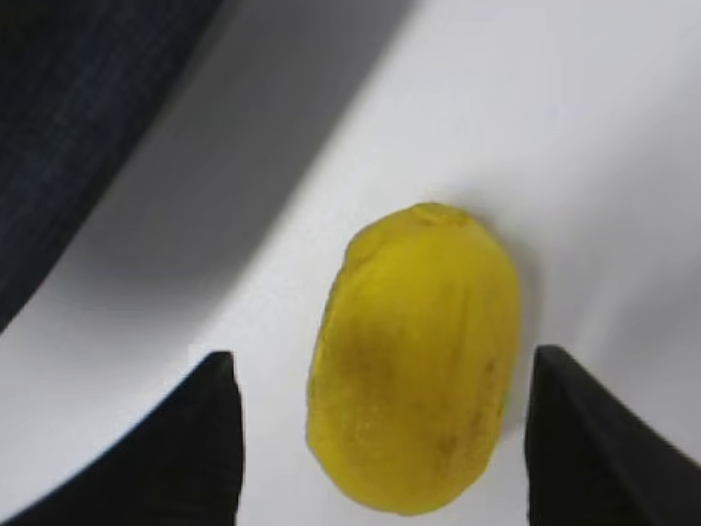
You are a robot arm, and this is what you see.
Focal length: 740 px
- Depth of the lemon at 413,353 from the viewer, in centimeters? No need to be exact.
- The lemon at 413,353 sits about 15 cm away.
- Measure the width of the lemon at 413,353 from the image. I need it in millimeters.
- It's about 44 mm across.
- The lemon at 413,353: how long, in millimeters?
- 68 mm, roughly.
